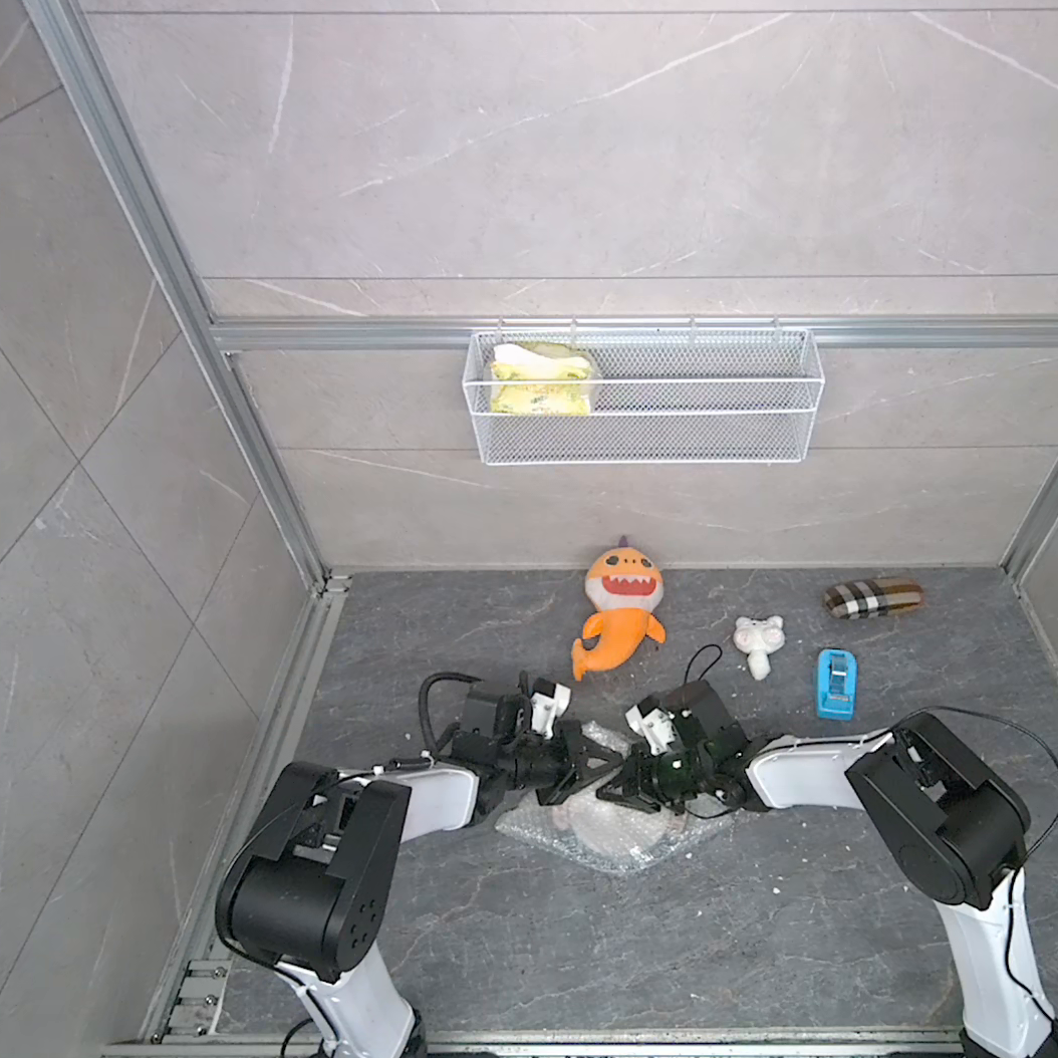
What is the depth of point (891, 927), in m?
0.864
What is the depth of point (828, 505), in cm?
116.4
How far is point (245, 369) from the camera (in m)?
0.991
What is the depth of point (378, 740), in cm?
102.7
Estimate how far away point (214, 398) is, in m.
0.979
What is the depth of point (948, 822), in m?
0.559
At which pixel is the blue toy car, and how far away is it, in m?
(839, 680), 1.045 m
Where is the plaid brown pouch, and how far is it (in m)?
(871, 597), 1.144 m
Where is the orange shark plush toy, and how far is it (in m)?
(623, 582), 1.100 m
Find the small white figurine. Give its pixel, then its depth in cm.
(759, 639), 109.3 cm
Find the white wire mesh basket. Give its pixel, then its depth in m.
(534, 399), 0.882 m
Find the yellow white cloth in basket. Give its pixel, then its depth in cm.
(531, 378), 88.8 cm
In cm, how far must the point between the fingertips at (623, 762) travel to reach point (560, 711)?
10.2
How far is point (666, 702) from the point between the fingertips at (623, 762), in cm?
11.7
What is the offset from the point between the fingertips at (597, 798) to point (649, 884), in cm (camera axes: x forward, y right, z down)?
-5.6, 6.6, 9.3
